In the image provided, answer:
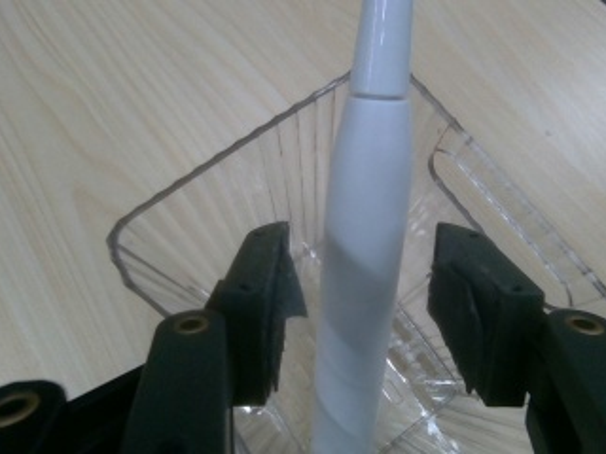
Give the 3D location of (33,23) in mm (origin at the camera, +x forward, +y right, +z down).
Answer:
(264, -168, -127)

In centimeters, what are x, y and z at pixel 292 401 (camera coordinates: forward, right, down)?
(19.0, -0.5, 8.1)

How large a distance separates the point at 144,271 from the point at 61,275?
41 mm

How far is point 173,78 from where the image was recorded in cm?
25.0

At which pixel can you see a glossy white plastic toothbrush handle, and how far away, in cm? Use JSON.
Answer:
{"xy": [368, 248], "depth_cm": 11.2}

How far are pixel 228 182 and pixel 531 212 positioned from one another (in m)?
0.169

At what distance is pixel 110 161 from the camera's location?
0.231 meters

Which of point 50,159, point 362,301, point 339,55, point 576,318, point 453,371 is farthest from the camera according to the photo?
point 339,55

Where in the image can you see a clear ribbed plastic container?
(209, 201)

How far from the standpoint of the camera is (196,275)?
21.0 cm

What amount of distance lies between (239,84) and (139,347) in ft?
0.515

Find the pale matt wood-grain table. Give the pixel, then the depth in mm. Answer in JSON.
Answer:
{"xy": [55, 114], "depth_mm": 241}

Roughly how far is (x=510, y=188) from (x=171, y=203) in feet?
0.616

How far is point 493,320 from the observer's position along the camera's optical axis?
0.072m

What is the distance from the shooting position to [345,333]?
0.113 meters

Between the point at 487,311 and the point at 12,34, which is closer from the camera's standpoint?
the point at 487,311

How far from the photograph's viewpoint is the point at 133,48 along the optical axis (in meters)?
0.258

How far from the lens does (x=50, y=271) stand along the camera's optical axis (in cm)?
21.0

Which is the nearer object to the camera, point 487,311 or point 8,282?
point 487,311

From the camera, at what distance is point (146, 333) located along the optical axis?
0.201m
